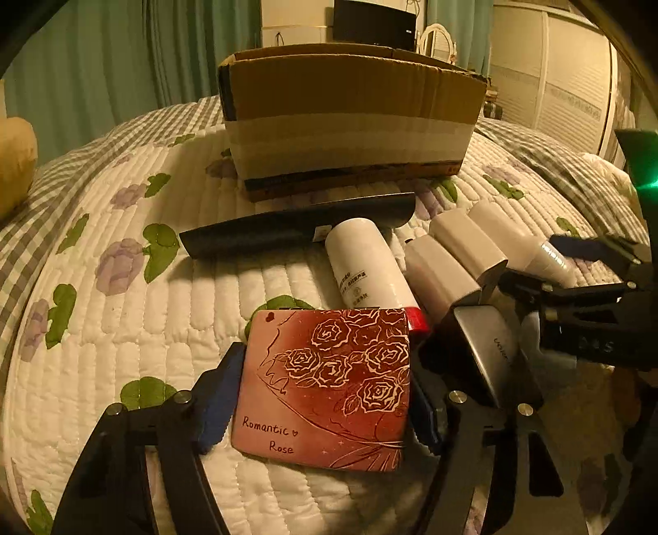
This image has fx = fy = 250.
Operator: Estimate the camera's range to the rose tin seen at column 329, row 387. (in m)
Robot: 0.088 m, roughly.
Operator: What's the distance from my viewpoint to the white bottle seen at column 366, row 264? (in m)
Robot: Approximately 0.128 m.
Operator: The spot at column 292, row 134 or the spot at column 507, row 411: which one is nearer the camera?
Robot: The spot at column 507, row 411 is closer to the camera.
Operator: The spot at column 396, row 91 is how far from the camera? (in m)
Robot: 0.128 m or so.
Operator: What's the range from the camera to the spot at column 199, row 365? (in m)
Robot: 0.104 m or so.
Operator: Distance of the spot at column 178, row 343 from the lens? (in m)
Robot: Approximately 0.110 m.
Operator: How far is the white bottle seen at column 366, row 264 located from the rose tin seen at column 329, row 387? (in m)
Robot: 0.065 m
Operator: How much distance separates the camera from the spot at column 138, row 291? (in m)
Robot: 0.121 m from the camera.
